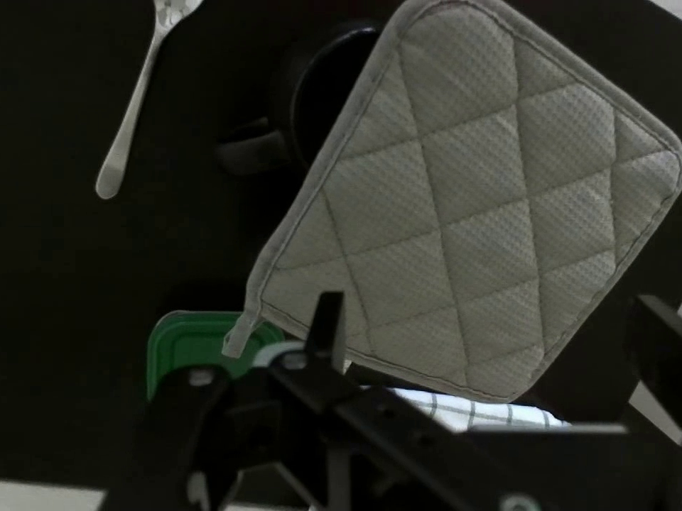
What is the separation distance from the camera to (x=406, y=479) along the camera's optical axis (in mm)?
78

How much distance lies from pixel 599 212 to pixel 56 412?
1.307 feet

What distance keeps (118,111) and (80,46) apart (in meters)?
0.040

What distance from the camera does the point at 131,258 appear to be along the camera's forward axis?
0.371m

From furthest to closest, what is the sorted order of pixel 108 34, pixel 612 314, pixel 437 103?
1. pixel 612 314
2. pixel 108 34
3. pixel 437 103

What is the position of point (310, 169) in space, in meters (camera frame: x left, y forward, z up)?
(0.015, 0.265, 0.044)

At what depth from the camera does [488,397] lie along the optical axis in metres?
0.343

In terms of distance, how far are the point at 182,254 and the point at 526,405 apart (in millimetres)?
339

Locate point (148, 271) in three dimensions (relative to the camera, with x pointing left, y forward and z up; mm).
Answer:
(133, 376, -11)

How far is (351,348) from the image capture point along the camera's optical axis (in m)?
0.315

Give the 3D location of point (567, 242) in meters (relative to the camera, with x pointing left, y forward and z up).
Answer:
(-0.133, 0.297, 0.008)

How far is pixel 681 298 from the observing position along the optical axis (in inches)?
18.71

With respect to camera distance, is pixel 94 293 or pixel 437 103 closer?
pixel 437 103

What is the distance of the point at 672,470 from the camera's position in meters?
0.073

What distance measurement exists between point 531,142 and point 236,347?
0.659 feet

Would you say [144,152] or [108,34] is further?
[144,152]

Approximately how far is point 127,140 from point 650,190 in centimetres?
32.2

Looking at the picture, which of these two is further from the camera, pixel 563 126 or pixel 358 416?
pixel 563 126

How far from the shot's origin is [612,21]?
0.374 metres

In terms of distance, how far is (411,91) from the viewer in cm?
24.5

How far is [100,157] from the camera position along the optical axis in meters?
0.346

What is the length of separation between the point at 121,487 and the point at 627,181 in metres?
0.295

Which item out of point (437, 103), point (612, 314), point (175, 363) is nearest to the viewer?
point (437, 103)
